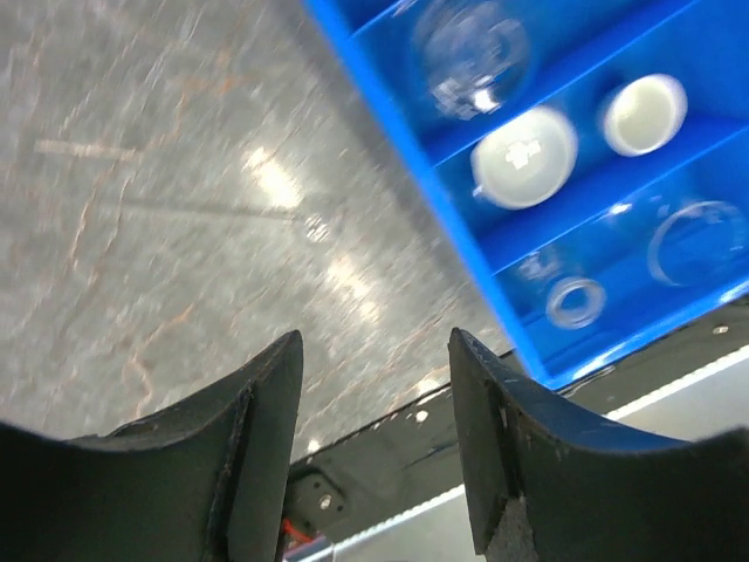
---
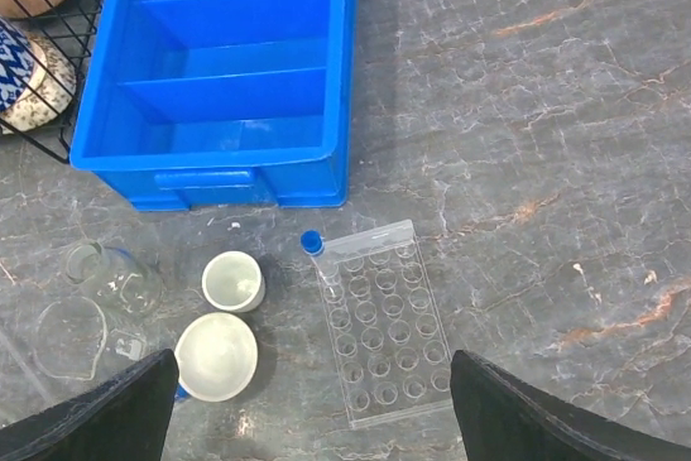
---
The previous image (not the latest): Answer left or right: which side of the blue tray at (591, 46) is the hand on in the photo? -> left
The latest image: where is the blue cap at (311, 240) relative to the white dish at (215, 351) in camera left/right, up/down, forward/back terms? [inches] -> 2.9 right / 3.0 up / 2.6 back
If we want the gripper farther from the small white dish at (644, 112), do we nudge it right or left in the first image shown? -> left
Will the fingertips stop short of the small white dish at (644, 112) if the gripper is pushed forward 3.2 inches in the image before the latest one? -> yes
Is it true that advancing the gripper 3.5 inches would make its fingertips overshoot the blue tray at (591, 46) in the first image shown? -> no
